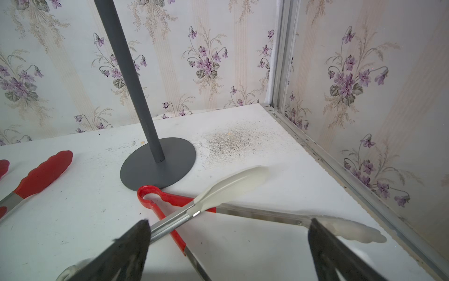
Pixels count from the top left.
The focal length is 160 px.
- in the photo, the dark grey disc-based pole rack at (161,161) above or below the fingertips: above
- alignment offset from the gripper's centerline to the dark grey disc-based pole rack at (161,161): left 12.9 cm, down 8.5 cm
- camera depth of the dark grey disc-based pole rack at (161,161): 30.8 cm
